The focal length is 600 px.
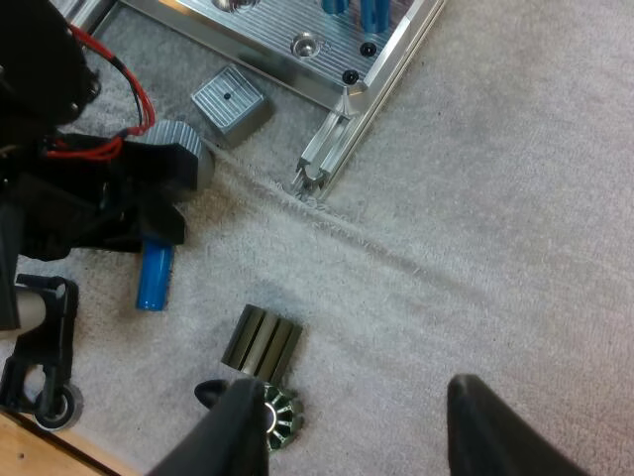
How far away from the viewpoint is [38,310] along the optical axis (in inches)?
15.12

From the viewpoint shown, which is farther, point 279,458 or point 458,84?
point 458,84

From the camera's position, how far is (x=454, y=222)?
0.407 metres

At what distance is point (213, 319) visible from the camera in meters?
0.405

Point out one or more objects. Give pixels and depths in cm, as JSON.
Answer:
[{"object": "grey ribbed disc", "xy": [205, 167], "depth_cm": 41.6}, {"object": "grey square block", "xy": [229, 100], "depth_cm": 41.5}, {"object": "dark ribbed block", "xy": [262, 342], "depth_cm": 36.4}]

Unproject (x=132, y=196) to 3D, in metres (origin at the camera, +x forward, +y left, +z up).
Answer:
(0.340, 0.108, 0.029)

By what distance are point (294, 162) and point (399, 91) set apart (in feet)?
0.300

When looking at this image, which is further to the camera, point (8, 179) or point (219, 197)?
point (219, 197)

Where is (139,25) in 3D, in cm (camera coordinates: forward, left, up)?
(46.7, 14.2, 17.1)

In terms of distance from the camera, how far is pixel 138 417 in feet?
1.291

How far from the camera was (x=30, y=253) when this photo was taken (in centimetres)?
31.7

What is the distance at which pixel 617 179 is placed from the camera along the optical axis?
1.325 ft

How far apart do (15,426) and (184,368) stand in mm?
116

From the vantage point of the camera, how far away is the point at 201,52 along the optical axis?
17.99 inches

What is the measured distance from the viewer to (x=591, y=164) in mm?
408

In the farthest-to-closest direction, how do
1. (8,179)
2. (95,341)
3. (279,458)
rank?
(95,341), (279,458), (8,179)

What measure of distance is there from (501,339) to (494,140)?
0.137m

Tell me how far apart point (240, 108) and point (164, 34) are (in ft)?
0.347
